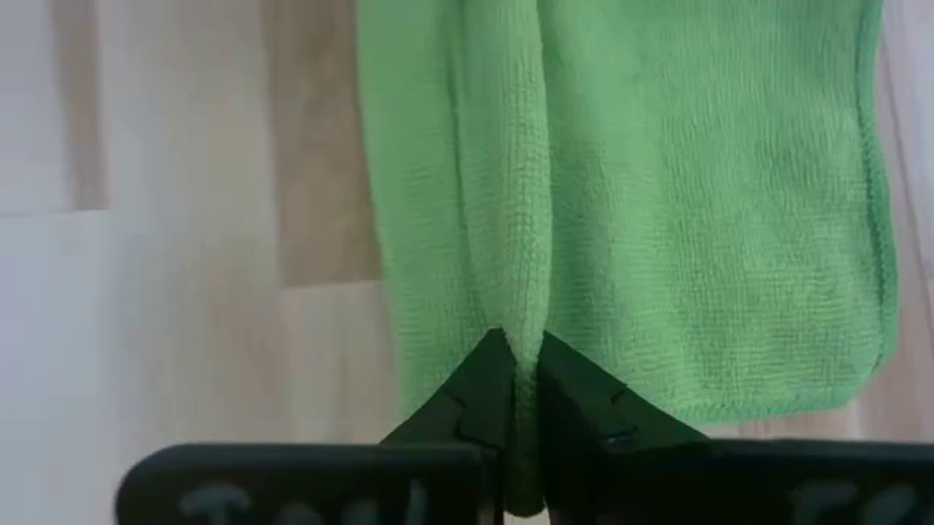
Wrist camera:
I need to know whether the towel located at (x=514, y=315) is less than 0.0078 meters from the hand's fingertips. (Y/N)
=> N
